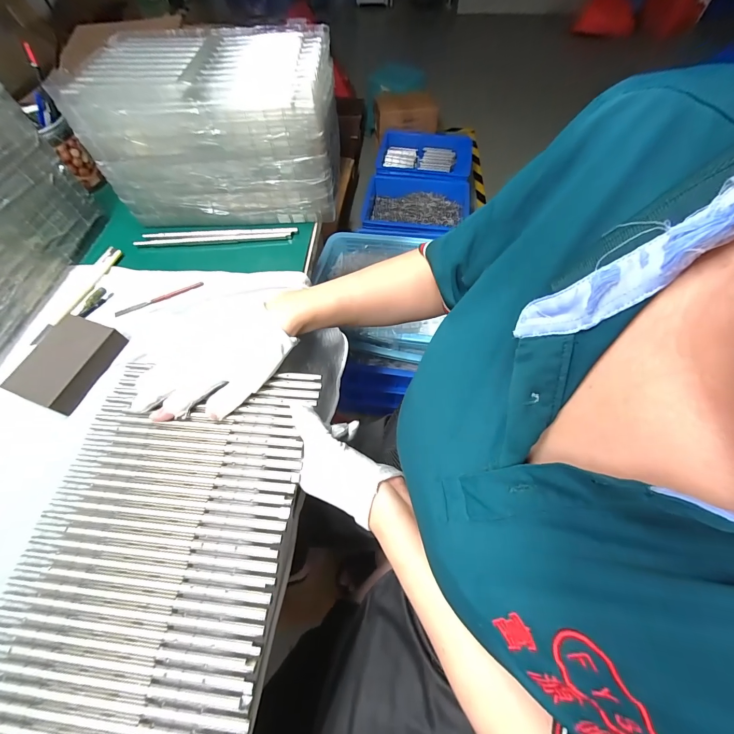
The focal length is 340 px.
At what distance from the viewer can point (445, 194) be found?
139.4cm

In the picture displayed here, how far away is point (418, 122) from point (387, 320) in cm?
161.3

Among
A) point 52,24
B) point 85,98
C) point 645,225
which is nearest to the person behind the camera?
point 645,225

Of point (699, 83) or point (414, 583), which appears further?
point (414, 583)

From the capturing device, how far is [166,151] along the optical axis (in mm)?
381

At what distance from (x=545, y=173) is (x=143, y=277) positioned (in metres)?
0.443

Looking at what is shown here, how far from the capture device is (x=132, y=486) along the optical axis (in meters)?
0.302

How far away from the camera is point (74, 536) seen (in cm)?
28.4

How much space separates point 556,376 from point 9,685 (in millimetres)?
418

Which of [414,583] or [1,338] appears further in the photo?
[1,338]

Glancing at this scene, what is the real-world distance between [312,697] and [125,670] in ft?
0.915

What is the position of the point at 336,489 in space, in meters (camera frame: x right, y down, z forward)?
(-0.026, 0.105, 0.292)

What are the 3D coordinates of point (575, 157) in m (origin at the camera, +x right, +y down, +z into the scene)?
(0.126, -0.127, 0.205)

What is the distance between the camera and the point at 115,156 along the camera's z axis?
1.264 ft

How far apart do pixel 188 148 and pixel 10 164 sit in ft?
0.603

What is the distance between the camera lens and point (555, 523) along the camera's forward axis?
0.560 ft

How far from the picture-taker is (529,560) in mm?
177

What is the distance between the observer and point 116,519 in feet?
0.949

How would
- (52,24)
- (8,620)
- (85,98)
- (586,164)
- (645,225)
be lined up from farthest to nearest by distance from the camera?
(52,24)
(85,98)
(8,620)
(586,164)
(645,225)

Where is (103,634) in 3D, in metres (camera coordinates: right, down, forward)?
(-0.194, 0.197, 0.249)

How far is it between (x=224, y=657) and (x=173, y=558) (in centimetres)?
8.2

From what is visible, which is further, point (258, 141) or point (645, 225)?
point (258, 141)

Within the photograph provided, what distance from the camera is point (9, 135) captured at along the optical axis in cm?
35.7
